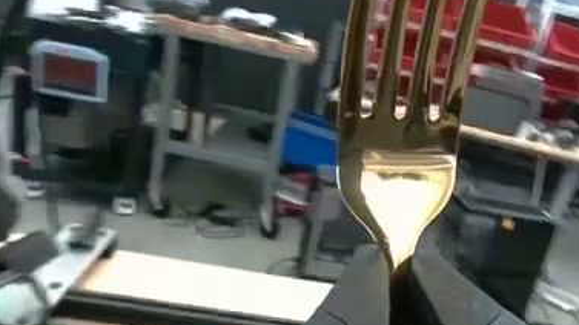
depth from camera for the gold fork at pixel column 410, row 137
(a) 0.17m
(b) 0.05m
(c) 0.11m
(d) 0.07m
(c) 0.11m

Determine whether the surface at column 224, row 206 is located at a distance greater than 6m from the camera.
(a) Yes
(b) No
(b) No

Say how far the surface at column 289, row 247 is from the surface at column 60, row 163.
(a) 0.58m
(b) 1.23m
(b) 1.23m

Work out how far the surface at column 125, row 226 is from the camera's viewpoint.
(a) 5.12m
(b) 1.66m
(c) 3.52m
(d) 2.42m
(d) 2.42m

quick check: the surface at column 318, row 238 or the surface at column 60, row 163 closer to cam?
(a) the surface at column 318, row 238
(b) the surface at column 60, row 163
(a) the surface at column 318, row 238

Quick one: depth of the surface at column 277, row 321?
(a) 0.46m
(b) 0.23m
(a) 0.46m

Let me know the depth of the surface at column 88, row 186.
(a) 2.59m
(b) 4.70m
(a) 2.59m

